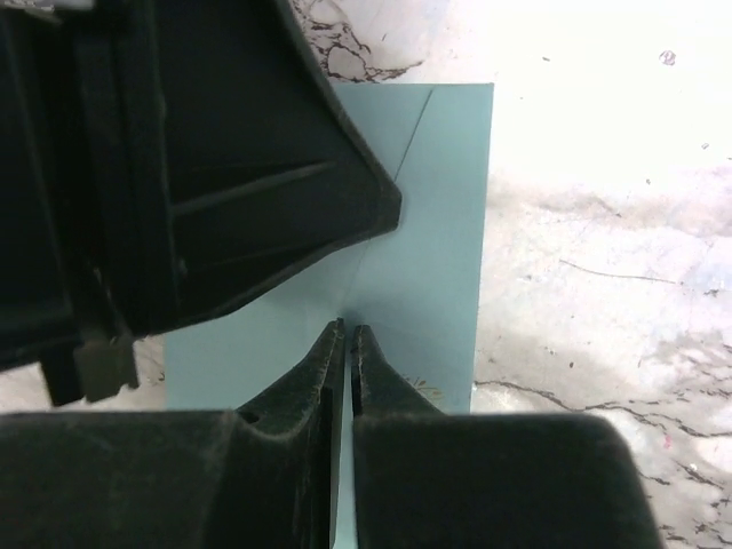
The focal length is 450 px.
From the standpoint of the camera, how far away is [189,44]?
0.08 m

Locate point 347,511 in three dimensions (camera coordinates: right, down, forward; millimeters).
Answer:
(-8, 87, 166)

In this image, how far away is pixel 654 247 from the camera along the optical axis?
0.14 m

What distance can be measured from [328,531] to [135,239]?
0.264ft

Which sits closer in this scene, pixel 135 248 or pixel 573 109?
pixel 135 248

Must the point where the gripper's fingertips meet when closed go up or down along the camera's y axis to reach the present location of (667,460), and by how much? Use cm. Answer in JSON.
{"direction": "down", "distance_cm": 4.2}

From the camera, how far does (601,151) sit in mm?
135

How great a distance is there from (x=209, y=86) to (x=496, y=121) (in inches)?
3.52

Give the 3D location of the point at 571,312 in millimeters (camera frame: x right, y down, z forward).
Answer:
(65, 11, 145)

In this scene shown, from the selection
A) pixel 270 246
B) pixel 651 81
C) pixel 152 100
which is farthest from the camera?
pixel 651 81

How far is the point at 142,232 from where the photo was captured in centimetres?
6.9

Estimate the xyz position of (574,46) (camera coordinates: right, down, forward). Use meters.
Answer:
(0.061, -0.068, 0.131)

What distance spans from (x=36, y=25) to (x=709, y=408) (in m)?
0.19

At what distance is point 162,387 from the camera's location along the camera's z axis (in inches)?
6.56

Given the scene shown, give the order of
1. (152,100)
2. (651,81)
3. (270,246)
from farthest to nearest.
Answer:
(651,81) → (270,246) → (152,100)

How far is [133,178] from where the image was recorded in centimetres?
6.5

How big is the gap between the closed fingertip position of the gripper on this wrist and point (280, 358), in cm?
2.9

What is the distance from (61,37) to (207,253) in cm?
4.7

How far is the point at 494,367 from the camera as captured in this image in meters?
0.15

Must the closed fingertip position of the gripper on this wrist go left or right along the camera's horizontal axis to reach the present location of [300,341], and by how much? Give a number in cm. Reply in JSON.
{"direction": "left", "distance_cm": 1.8}

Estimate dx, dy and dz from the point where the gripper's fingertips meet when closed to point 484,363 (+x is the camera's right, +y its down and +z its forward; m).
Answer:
(0.044, 0.009, 0.002)

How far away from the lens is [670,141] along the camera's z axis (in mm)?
133

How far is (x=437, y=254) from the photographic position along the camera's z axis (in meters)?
0.15

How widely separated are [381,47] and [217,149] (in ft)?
0.25

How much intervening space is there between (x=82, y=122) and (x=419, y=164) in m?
0.10

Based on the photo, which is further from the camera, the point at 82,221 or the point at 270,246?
the point at 270,246

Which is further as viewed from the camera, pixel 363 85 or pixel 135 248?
pixel 363 85
